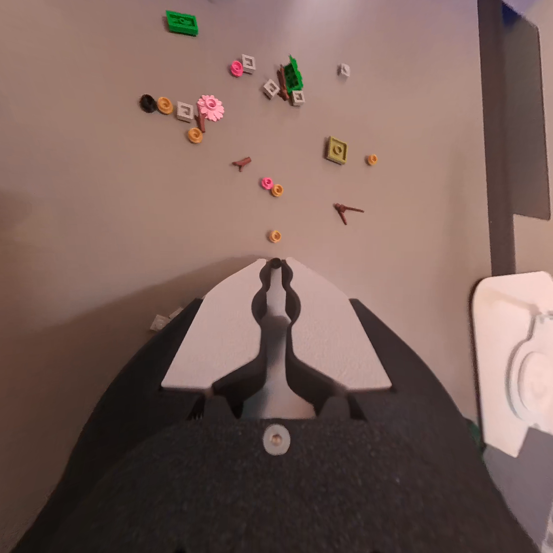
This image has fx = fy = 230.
In camera coordinates, the pink flower near (210, 107) has a depth of 136 millimeters.
The camera depth at the grey table near (90, 179) is 117 millimeters.
Subtracting the depth of the olive plate near (336, 150) from that of the point at (533, 314) gives 90 millimeters.
Measured from the camera, the point at (469, 252) is 230 millimeters away.
